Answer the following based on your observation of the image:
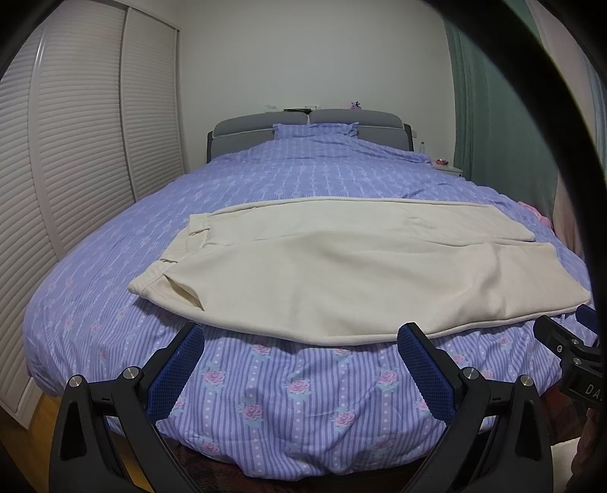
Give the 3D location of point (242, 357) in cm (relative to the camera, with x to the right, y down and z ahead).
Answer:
(-6.4, 11.1, 23.6)

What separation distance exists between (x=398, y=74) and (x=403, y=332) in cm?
245.0

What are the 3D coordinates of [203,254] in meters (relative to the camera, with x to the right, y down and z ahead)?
(-0.157, -0.005, 0.355)

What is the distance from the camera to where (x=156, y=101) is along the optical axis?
55.47 inches

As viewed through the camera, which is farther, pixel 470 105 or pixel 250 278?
pixel 470 105

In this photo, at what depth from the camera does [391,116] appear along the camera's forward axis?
1666mm

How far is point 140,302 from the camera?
300 mm

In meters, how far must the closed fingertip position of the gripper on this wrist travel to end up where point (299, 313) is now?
0.154

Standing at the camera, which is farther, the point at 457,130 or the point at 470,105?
the point at 457,130

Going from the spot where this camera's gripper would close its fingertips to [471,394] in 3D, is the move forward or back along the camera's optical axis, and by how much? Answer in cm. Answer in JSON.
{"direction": "back", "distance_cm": 8.2}

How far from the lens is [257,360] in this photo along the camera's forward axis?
0.234 meters

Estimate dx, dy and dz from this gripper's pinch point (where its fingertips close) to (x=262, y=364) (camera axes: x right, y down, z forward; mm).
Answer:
(-40, 81, 100)

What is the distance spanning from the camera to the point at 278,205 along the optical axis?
1.774 feet

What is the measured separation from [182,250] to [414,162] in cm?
155.7

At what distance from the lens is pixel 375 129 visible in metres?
1.639

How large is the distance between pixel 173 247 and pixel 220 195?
33.1 cm

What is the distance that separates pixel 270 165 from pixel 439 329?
3.560ft

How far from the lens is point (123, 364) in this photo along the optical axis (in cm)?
20.8

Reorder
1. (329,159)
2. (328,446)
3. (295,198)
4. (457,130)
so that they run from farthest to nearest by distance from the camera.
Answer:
(457,130) > (329,159) > (295,198) > (328,446)

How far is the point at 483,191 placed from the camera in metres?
0.706

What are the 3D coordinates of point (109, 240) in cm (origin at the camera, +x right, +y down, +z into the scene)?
(-55.1, -5.0, 50.6)

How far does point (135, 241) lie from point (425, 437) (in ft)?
2.220

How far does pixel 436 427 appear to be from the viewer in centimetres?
16.5

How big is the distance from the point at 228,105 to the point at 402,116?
1.671 m

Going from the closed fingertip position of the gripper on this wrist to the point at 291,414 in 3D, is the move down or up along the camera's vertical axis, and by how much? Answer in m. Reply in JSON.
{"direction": "down", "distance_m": 0.117}

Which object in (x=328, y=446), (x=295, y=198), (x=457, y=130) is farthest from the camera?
(x=457, y=130)
